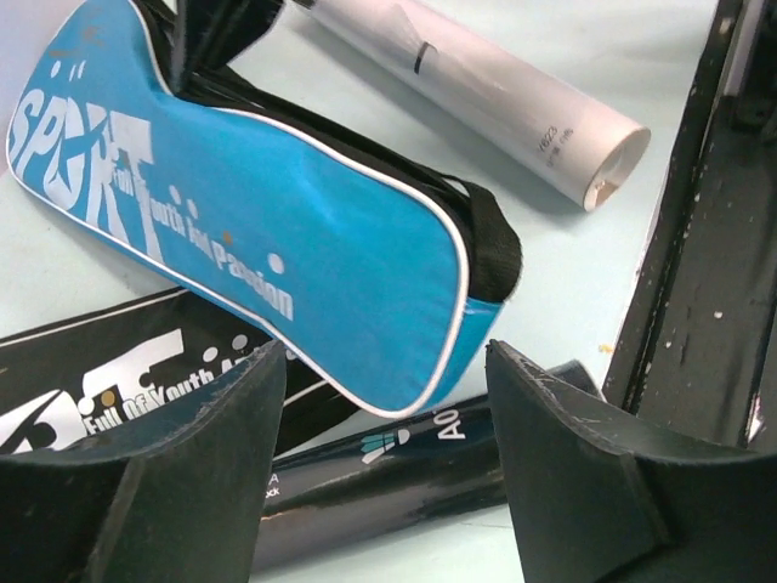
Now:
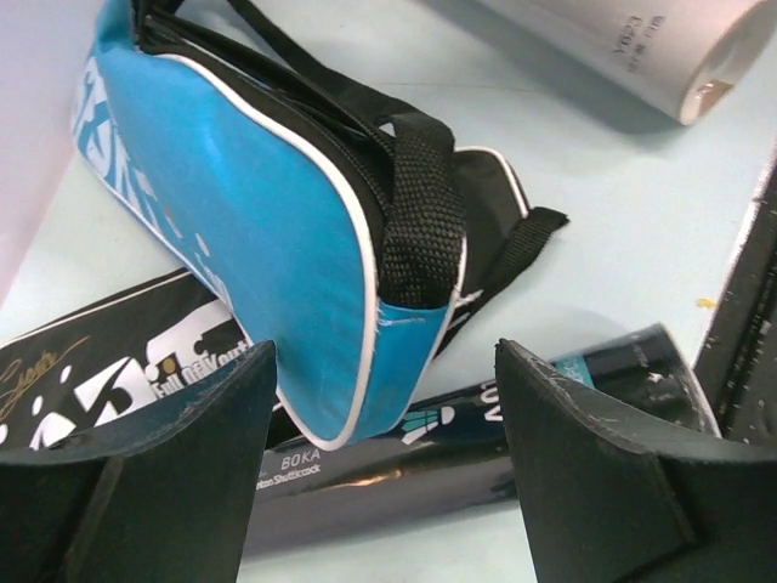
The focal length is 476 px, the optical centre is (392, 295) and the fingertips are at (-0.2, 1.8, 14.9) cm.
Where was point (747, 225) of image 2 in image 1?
[632, 291]
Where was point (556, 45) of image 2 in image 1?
[490, 140]
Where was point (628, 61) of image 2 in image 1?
[547, 159]
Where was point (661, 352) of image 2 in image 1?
[579, 381]
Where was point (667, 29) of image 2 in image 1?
[575, 140]
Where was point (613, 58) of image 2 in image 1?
[536, 155]
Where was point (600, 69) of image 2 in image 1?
[525, 162]
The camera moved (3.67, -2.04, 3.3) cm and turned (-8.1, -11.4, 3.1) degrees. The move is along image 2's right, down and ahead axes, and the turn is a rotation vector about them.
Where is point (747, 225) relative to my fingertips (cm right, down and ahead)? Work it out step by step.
In image 1: (632, 291)
Lens distortion: small
With the camera's turn undone = (632, 291) rotated by (8.1, 11.4, -3.1) degrees = (768, 200)
Disparity in y = 200 − 225 = -25 px
Pixels from centre = 200 − 295 = -95 px
Depth = (focal length × move down − pixels from centre × move ahead) ÷ disparity = (476 × (-2.04) − (-95) × 3.3) ÷ (-25) = (-971.04 − (-313.5)) ÷ (-25) = -657.54 ÷ (-25) = 26.3 cm
Right of the camera ≈ 19.9 cm
Down from the camera ≈ -3.9 cm
From the fingertips = (right, down, depth) − fingertips = (19.9, -3.9, 26.3) − (-0.2, 1.8, 14.9) = (20.1, -5.7, 11.4) cm
If I closed now, would that point be between the fingertips? no
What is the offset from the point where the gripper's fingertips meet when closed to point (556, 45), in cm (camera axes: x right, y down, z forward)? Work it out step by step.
In image 1: (490, 140)
Lens distortion: small
With the camera's turn undone = (490, 140) rotated by (8.1, 11.4, -3.1) degrees = (592, 39)
Disparity in x = 592 − 556 = 36 px
Pixels from centre = 592 − 392 = 200 px
Depth = (focal length × move right − pixels from centre × move ahead) ÷ disparity = (476 × 3.67 − 200 × 3.3) ÷ 36 = (1746.92 − 660) ÷ 36 = 1086.92 ÷ 36 = 30.2 cm
Right of the camera ≈ 10.6 cm
Down from the camera ≈ -16.0 cm
From the fingertips = (right, down, depth) − fingertips = (10.6, -16.0, 30.2) − (-0.2, 1.8, 14.9) = (10.8, -17.8, 15.3) cm
If I closed now, would that point be between the fingertips? no
